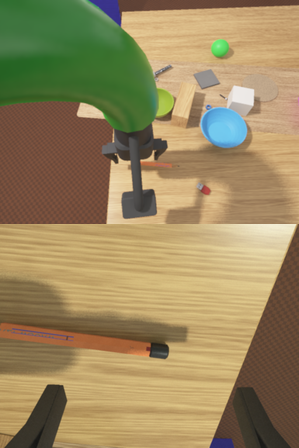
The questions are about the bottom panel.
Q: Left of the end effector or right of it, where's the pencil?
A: Left
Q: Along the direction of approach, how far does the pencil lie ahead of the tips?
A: Around 1.3 inches
